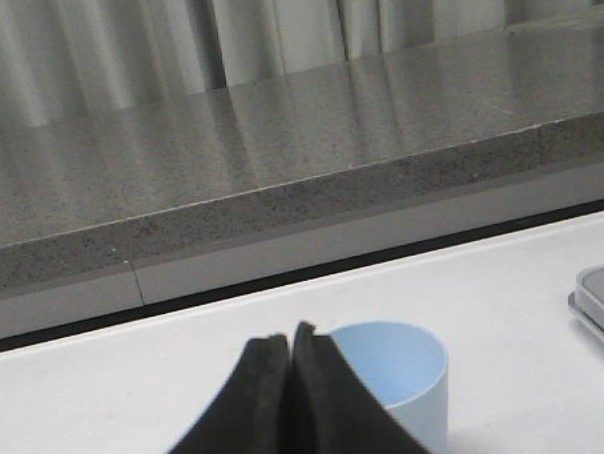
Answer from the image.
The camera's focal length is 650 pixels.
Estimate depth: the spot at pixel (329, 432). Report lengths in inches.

About 3.3 in.

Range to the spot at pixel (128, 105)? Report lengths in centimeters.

About 111.6 cm.

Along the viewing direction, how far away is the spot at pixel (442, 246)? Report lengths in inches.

About 24.2 in.

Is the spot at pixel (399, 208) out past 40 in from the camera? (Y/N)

N.

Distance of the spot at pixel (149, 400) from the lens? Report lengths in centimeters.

About 46.9 cm.

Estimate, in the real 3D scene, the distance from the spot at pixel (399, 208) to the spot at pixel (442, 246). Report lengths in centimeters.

About 5.9 cm.

